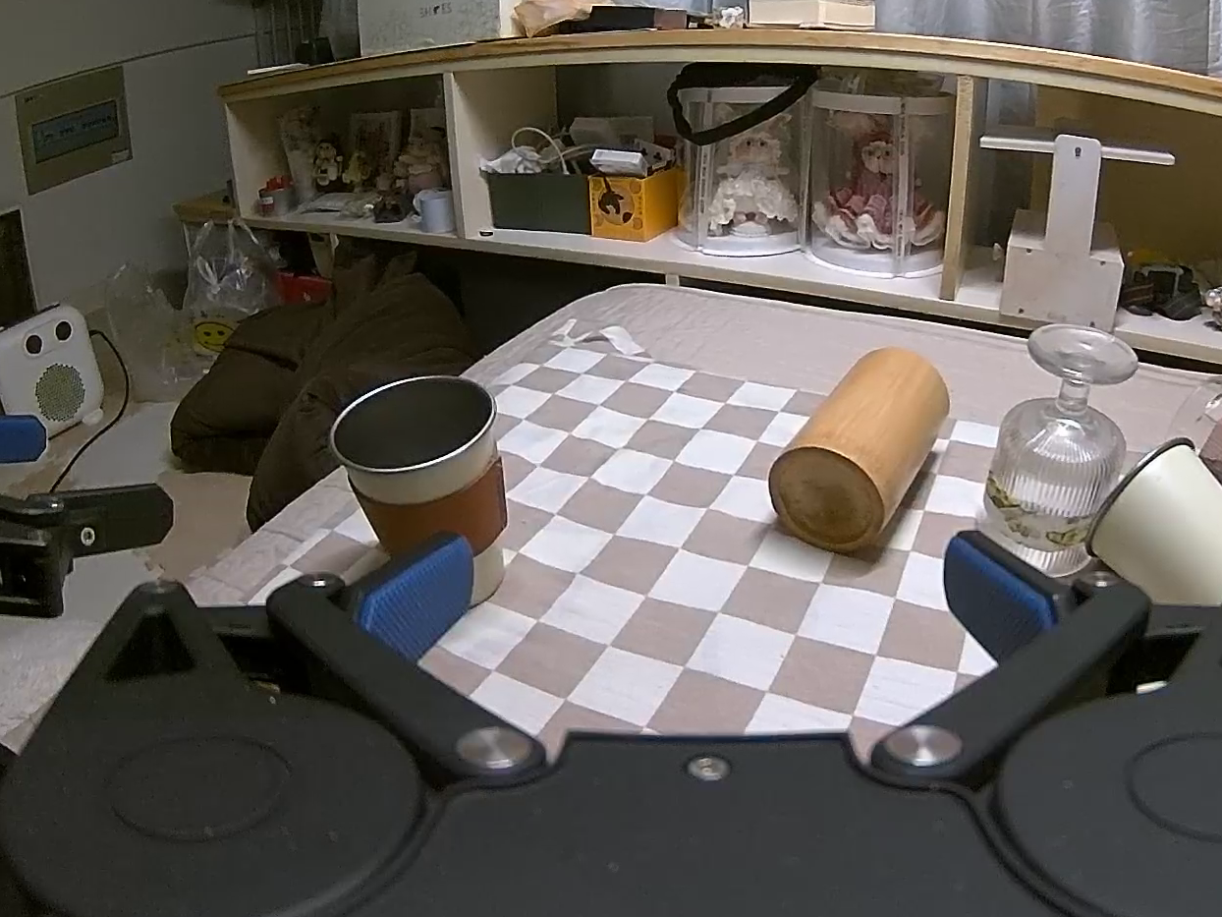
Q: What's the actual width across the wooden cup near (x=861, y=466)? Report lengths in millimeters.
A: 67 mm
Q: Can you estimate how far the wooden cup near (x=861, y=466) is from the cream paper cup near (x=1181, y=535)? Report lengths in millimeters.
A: 166 mm
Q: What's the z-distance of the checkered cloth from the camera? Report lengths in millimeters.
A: 345 mm
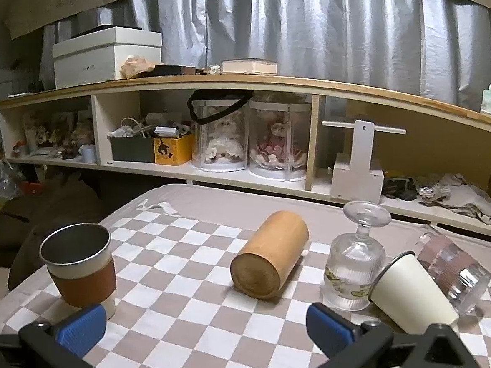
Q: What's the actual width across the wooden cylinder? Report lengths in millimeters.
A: 66 mm
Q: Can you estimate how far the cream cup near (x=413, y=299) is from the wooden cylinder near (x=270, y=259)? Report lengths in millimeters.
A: 174 mm
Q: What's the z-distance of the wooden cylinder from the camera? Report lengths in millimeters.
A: 348 mm
